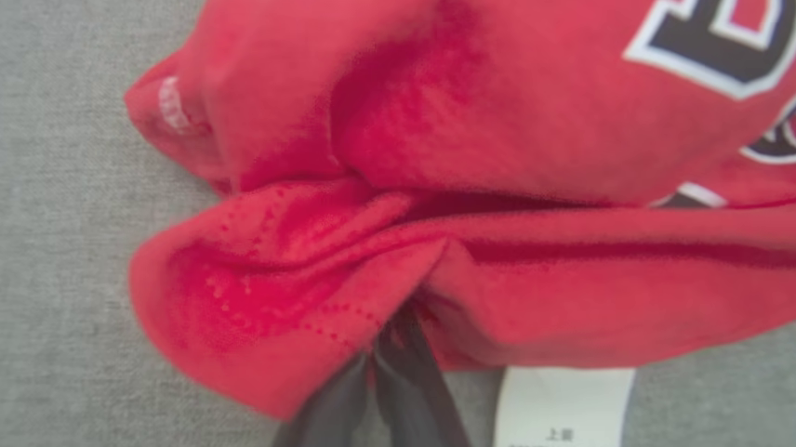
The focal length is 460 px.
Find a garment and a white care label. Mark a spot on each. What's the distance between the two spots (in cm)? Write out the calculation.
Garment: pixel (586, 123), depth ≈ 6.8 cm
White care label: pixel (561, 403), depth ≈ 10.0 cm
Difference in the image plane ≈ 5.3 cm
Depth difference = 10.0 − 6.8 = 3.2 cm
Straight-line distance = √(difference in the image plane² + depth difference²) = √(5.3² + 3.2²) = 6.2 cm
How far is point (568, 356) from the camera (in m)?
0.097
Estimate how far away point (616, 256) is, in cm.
9.9
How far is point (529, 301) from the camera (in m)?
0.094
